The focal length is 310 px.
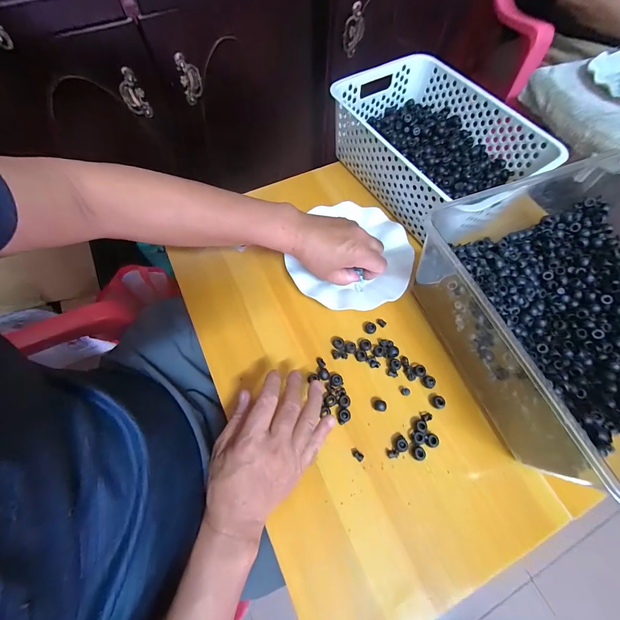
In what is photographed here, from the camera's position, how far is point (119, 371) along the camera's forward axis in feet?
1.394

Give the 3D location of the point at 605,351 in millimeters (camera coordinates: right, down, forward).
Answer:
(364, 51, 376)

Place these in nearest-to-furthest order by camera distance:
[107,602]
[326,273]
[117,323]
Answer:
[107,602], [326,273], [117,323]

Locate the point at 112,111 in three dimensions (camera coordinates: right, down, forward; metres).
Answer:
(-0.388, -0.389, 0.600)

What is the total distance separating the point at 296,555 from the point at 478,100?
0.667 meters

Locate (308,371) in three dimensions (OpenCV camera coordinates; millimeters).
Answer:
(-2, 80, 396)

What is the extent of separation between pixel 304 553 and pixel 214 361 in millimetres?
238

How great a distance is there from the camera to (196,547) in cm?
27.2

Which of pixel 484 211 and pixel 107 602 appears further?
pixel 484 211

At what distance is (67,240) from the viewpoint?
12.12 inches

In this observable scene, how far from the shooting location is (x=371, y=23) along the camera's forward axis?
25.49 inches

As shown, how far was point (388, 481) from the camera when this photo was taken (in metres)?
0.344

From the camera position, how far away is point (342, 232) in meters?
0.370

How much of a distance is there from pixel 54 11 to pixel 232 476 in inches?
27.39

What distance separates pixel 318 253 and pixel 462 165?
29.4 centimetres

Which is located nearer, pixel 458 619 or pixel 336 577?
pixel 336 577

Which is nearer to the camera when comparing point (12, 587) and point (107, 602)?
point (12, 587)

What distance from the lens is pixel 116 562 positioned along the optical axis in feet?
0.825

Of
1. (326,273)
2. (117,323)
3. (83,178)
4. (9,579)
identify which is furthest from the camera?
(117,323)

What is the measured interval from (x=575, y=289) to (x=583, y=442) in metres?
0.269

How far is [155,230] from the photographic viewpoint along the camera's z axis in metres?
0.331

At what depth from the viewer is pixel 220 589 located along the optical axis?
0.858 feet

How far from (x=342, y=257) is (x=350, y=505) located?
0.281 m
